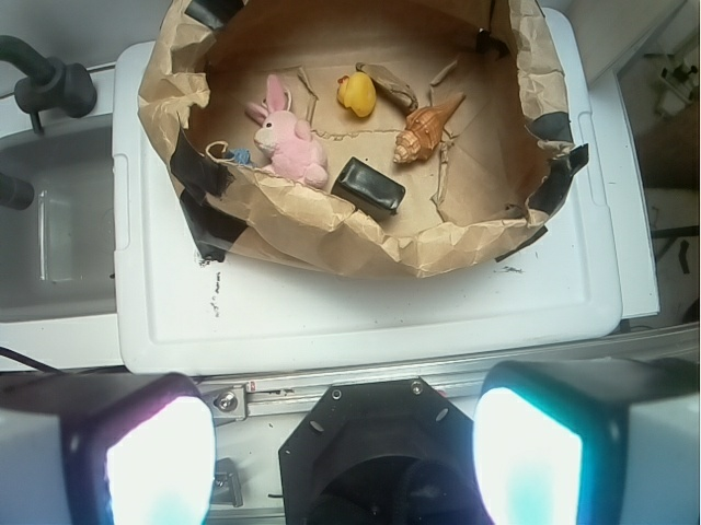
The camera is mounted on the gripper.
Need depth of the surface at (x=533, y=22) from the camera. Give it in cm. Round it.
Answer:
20 centimetres
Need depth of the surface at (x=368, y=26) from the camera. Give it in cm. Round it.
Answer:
29 centimetres
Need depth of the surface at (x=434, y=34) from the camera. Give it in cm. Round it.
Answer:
29 centimetres
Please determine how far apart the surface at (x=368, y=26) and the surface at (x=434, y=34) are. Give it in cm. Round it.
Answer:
5 centimetres
